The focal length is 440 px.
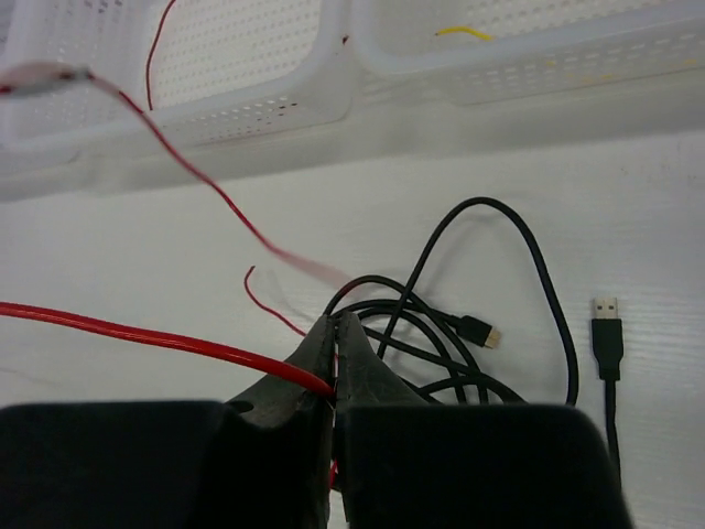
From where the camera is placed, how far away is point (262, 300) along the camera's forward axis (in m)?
0.363

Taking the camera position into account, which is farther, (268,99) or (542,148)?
(542,148)

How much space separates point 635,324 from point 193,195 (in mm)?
375

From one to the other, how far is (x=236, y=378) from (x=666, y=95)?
36.7 cm

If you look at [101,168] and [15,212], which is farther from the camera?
[15,212]

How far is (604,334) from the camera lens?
25.3 cm

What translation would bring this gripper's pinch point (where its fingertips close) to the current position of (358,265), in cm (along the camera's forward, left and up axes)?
(18.5, -0.8, 2.1)

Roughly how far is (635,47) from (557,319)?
0.149 m

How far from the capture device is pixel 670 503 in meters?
0.233

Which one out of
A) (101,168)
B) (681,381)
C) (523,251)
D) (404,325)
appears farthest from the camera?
(101,168)

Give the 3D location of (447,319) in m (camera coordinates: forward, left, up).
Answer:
(0.290, -0.062, -0.034)

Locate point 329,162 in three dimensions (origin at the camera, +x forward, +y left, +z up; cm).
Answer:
(36.2, 2.1, 8.7)

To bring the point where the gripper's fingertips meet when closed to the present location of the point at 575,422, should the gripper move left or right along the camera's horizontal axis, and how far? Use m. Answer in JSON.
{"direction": "right", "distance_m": 0.022}

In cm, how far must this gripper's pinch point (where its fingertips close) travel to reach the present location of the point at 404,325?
16.7

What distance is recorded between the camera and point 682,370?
0.242 meters

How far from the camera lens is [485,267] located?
11.65 inches

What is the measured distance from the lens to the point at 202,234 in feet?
1.326

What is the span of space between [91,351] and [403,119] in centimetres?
37.5

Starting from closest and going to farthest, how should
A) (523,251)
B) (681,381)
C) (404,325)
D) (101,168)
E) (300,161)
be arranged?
(681,381), (523,251), (404,325), (300,161), (101,168)

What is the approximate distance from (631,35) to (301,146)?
252mm

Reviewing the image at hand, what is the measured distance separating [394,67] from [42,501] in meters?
0.243

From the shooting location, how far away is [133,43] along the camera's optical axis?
0.485 metres

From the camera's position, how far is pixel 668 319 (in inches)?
9.81

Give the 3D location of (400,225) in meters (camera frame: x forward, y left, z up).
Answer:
(0.327, -0.034, 0.032)

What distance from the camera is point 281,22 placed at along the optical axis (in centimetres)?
40.9

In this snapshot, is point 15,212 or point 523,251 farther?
point 15,212

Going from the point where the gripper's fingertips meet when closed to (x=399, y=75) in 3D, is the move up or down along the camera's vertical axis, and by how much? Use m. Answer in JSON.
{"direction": "up", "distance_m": 0.123}
